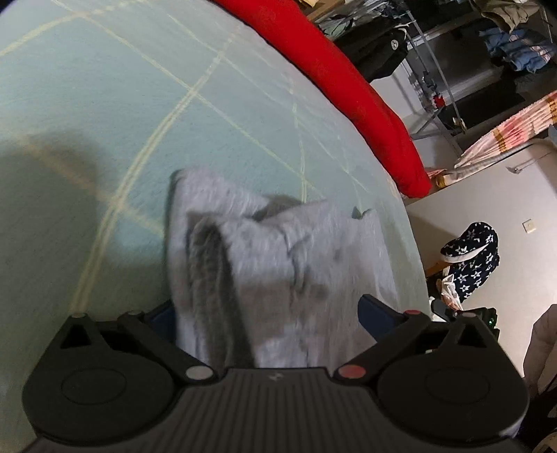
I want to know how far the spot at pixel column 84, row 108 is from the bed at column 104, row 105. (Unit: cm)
1.6 cm.
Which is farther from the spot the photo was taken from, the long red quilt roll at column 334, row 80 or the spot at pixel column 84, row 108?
The long red quilt roll at column 334, row 80.
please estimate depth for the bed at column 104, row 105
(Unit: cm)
12.2 cm.
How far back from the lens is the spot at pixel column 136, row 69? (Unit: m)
0.153 m.
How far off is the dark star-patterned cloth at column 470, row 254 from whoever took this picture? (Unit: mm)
1169 mm.
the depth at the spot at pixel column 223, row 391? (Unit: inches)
2.3 in.
